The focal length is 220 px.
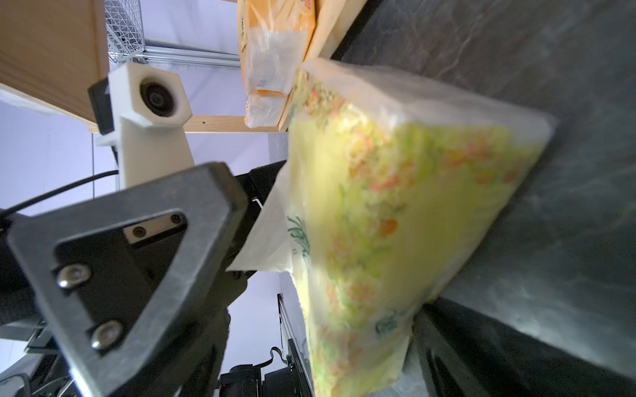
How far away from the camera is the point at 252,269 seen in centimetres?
12.8

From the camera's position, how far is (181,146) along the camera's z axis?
14.0 centimetres

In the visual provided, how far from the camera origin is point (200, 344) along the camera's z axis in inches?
2.99

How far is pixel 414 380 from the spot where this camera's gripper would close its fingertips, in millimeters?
52

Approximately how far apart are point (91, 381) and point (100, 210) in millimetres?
45

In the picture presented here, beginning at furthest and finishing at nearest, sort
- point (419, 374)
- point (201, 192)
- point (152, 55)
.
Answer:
point (152, 55) > point (419, 374) > point (201, 192)

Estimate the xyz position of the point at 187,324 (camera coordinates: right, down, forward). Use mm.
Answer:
(-42, 39, 72)

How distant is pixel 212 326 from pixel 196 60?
2.659ft

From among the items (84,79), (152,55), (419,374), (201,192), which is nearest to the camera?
(201,192)

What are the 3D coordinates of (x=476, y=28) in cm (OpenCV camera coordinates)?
(4.7, -4.6, 6.6)

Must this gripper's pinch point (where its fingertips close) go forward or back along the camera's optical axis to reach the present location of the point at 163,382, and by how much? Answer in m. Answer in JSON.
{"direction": "back", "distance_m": 0.033}

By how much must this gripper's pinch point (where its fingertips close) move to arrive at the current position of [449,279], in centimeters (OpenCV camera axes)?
(4.2, -2.3, -1.5)

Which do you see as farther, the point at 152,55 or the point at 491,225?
the point at 152,55

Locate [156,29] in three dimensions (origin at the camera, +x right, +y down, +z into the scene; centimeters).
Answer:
(-44.4, -42.2, 61.0)

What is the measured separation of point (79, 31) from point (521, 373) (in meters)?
0.370

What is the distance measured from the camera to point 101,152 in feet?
1.993

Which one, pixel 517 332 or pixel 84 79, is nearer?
pixel 517 332

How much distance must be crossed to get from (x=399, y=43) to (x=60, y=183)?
864 millimetres

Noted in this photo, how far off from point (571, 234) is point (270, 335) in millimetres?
793

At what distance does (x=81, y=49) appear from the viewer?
0.210 metres

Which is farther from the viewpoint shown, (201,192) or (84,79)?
(84,79)

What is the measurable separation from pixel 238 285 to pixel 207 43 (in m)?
0.759

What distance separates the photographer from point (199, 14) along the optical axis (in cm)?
56.7

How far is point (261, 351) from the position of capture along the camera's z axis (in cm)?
69.2

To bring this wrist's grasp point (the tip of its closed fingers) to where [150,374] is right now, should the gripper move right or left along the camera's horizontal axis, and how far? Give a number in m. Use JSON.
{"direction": "left", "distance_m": 0.052}

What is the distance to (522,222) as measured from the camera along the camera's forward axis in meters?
0.059

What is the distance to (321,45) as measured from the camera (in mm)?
125
